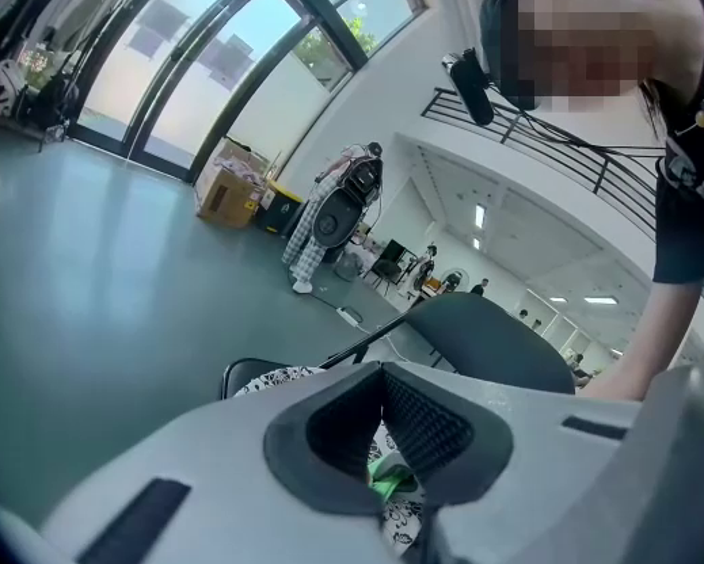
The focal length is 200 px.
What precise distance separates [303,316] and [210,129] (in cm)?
222.1

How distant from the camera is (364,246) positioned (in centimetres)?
349.7

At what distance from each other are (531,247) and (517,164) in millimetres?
2495

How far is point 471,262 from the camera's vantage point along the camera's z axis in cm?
558.6

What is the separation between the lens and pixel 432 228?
6.194 m

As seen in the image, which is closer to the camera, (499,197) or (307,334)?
(307,334)

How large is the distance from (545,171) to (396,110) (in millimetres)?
2437

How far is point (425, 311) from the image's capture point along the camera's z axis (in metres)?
0.492

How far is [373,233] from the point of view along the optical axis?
4679 millimetres

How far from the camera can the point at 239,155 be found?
1.725m

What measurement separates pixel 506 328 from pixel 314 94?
3.152 m

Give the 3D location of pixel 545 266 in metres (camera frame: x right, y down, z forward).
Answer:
(4.451, -0.266, 3.532)

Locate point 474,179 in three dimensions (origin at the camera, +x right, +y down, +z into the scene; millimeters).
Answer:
(2242, -1885, 3107)

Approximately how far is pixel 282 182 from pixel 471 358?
9.348 feet

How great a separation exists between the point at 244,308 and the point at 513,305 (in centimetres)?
654.0

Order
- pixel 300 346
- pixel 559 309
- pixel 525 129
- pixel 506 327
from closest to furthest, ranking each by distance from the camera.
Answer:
pixel 506 327, pixel 300 346, pixel 525 129, pixel 559 309

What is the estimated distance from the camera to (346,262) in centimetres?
255.6

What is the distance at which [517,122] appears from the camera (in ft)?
6.475

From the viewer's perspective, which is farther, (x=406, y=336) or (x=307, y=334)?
(x=406, y=336)

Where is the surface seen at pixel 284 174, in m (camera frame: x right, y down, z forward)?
(-0.946, -1.438, 2.511)

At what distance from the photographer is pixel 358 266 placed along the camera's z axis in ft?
8.438

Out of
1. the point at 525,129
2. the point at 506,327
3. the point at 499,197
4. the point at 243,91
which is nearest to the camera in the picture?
the point at 506,327

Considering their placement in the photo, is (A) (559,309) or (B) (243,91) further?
(A) (559,309)
